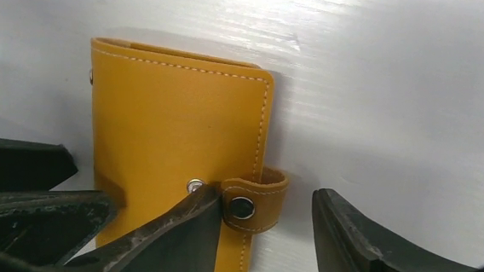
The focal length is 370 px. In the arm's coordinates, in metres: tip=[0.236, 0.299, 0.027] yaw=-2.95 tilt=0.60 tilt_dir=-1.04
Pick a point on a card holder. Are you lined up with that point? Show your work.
Card holder: pixel (183, 103)
Where the gripper would land if lowered straight down: (266, 196)
Error right in the picture: about -0.031 m
Error up in the picture: about 0.038 m
Picture right, in the arm's axes = (cos(yaw), sin(yaw)) = (cos(-2.95), sin(-2.95)) = (-0.982, -0.190)
Picture up, in the arm's axes = (-sin(yaw), cos(yaw)) = (0.190, -0.982)
Move = error right * picture right + error up * picture up = -0.031 * (-0.982, -0.190) + 0.038 * (0.190, -0.982) = (0.038, -0.031) m
Goal = tip + move = (0.236, 0.299) + (0.038, -0.031) = (0.274, 0.268) m
Distance to move = sqrt(0.038^2 + (-0.031)^2) = 0.049 m
Lined up (within 0.02 m)? 0.049 >= 0.02, so no
